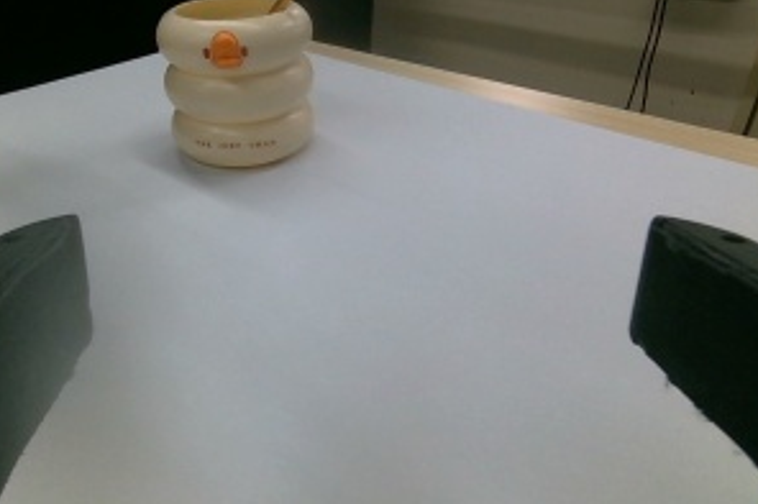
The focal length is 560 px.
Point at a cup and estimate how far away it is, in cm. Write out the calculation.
Position in the image: (236, 83)
Edges: (168, 91), (312, 66)
Apparent span = sqrt((312 - 168)**2 + (91 - 66)**2) = 146 px
True span ~ 9.6 cm
Distance from the camera = focal length * true span / apparent span = 560 * 9.6 / 146 = 36.8 cm
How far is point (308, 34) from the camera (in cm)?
35.9
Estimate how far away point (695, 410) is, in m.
0.198
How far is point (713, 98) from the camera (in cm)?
127.3
